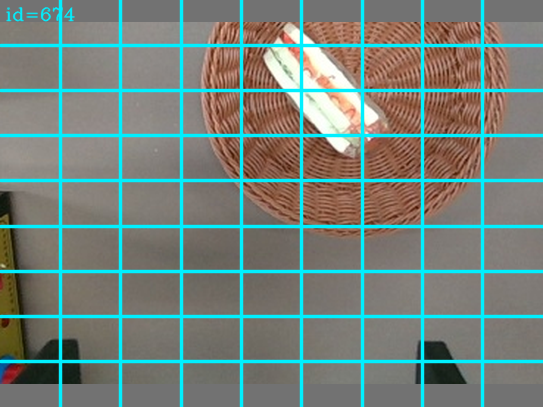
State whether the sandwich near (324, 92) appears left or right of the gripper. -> right
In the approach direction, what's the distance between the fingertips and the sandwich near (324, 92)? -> roughly 14.0 in
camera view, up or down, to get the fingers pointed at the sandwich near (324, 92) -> up
